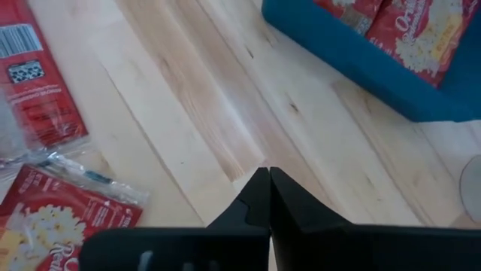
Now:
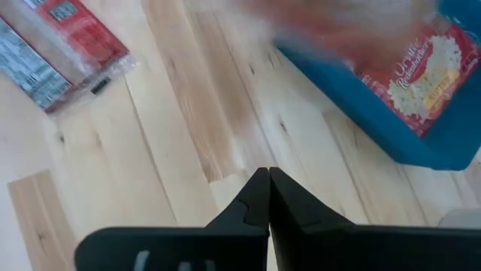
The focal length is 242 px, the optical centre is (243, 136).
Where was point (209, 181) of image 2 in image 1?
[231, 179]
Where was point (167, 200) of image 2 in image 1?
[192, 208]
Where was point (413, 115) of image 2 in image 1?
[424, 71]
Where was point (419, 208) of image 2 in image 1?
[441, 163]
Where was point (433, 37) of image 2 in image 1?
out of view
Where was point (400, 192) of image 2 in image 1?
[420, 150]
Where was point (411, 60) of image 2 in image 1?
[413, 13]
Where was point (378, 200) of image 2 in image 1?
[401, 163]
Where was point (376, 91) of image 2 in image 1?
[385, 52]
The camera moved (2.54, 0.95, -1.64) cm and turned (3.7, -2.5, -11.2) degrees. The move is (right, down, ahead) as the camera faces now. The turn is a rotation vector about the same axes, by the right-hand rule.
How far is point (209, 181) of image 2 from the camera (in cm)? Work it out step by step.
Same point in image 1: (231, 179)
Lens distortion: small
Corrected for the turn = (231, 179) rotated by (-3.7, 2.5, 11.2) degrees = (232, 193)
Shift in x = 232 - 209 = 23 px
Pixels from centre = 232 - 243 = -11 px
Depth = (focal length * move right - pixels from centre * move ahead) / shift = (242 * 2.54 - (-11) * (-1.64)) / 23 = (614.68 - 18.04) / 23 = 596.64 / 23 = 25.9 cm
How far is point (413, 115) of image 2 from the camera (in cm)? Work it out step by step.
Same point in image 1: (424, 71)
Lens distortion: small
Corrected for the turn = (424, 71) rotated by (-3.7, 2.5, 11.2) degrees = (447, 123)
Shift in x = 447 - 413 = 34 px
Pixels from centre = 447 - 243 = 204 px
Depth = (focal length * move right - pixels from centre * move ahead) / shift = (242 * 2.54 - 204 * (-1.64)) / 34 = (614.68 - (-334.56)) / 34 = 949.24 / 34 = 27.9 cm
